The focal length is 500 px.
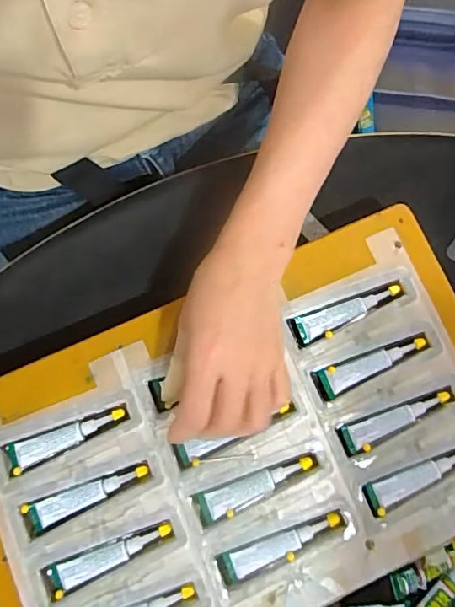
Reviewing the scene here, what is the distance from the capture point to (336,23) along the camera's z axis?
30.4cm

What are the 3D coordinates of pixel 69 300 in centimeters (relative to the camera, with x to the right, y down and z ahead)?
(-12.7, -0.5, 40.4)

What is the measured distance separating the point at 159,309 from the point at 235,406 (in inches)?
3.82

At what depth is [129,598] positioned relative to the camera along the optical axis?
0.379 metres

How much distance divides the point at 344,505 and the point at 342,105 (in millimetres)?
280

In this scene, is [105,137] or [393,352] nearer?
[105,137]

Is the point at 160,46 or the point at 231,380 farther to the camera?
the point at 231,380

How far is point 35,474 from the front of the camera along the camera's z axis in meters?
0.374

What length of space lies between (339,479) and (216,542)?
0.097 meters

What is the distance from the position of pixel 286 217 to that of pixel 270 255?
0.027 meters

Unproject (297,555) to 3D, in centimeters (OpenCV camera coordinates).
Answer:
(4.8, 17.0, 38.6)

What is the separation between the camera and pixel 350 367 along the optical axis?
395mm

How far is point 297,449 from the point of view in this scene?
389 millimetres

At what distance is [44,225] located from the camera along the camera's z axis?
47.4 centimetres

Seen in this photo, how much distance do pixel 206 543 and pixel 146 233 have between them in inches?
9.10

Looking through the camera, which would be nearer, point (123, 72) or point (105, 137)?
point (123, 72)

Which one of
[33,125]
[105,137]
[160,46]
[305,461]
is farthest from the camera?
[305,461]

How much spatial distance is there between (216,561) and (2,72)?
1.120ft

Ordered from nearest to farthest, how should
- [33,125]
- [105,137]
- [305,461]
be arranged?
[33,125], [105,137], [305,461]

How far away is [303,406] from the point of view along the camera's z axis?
387 millimetres

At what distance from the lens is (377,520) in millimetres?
391

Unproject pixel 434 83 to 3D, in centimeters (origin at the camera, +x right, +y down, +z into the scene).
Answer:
(29.6, -31.7, 68.4)

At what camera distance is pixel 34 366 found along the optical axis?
0.372 m
